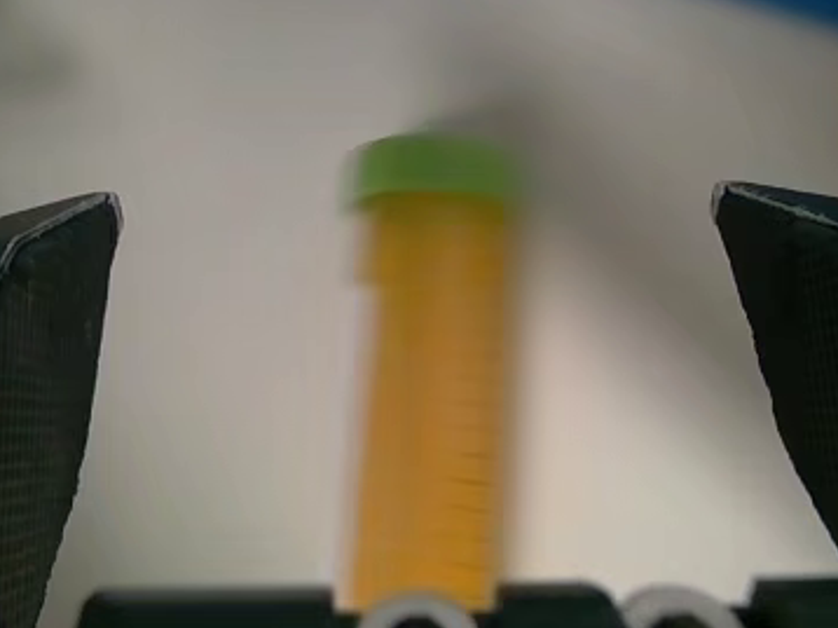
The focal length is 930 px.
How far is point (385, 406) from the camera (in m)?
0.17
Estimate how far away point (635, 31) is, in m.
0.20
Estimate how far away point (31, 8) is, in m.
0.25
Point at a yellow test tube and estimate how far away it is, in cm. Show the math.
Location: (434, 193)
Edge pixels: (370, 372), (505, 377)
Size in pixels = sqrt((505 - 370)^2 + (377 - 372)^2) = 135 px
Actual size ≈ 2.5 cm
Depth = focal length * actual size / size in pixels = 930 * 2.5 / 135 = 17.2 cm
